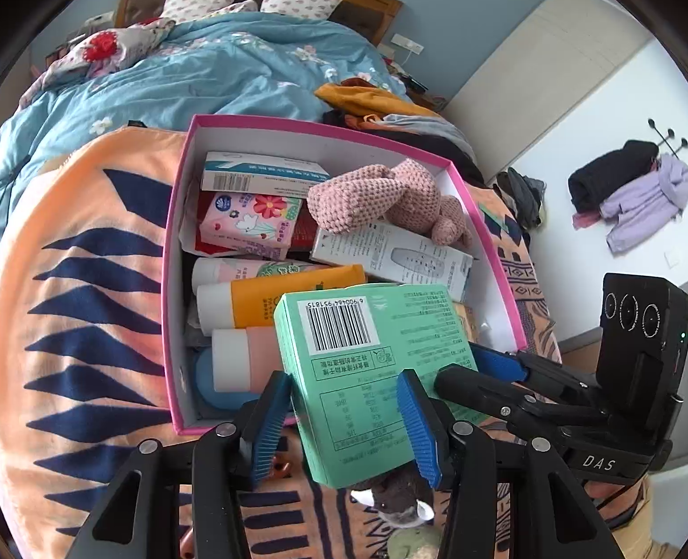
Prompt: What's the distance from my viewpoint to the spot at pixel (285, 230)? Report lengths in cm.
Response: 21.0 centimeters

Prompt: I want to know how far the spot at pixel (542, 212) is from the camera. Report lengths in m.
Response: 1.270 meters

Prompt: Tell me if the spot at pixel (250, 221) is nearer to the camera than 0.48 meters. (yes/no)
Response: yes

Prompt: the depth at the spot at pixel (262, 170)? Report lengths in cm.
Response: 20.8 centimeters

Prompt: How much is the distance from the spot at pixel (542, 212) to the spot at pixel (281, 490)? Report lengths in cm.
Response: 173.8 centimeters

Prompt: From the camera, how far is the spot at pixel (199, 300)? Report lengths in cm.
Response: 16.9 centimeters

